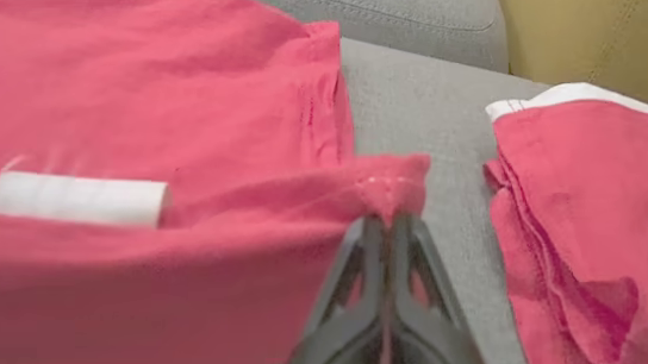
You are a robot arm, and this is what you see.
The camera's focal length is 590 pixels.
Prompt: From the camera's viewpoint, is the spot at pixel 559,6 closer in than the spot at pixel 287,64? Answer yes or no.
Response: no

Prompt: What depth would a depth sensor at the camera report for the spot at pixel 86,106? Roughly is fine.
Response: 10 inches

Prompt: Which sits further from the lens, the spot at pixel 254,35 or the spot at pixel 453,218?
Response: the spot at pixel 254,35

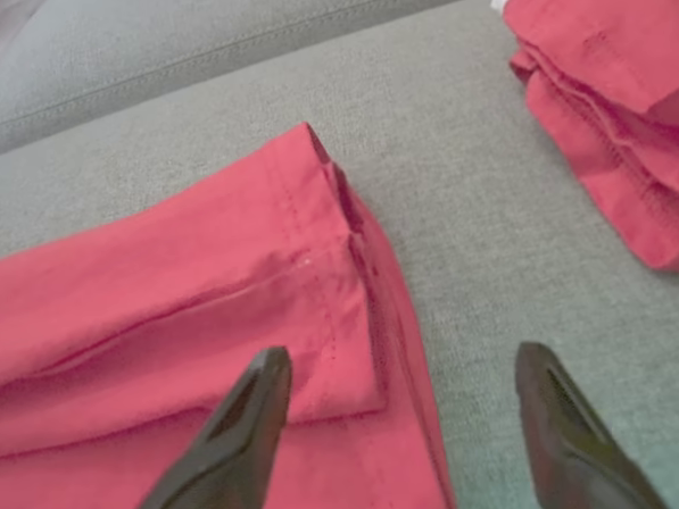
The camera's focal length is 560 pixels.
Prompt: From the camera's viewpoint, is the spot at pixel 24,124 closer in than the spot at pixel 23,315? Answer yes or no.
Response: no

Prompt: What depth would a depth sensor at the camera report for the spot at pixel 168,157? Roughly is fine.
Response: 11 inches

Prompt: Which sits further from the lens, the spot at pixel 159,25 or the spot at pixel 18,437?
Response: the spot at pixel 159,25

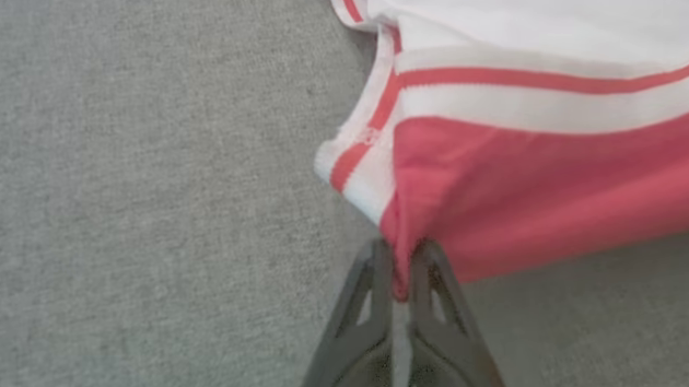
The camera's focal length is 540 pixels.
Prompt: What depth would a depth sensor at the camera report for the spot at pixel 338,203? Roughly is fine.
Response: 6 inches

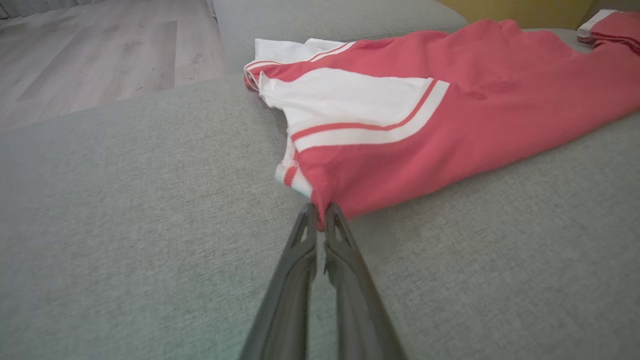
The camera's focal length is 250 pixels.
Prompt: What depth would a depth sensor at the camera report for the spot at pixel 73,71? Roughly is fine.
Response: 47 inches

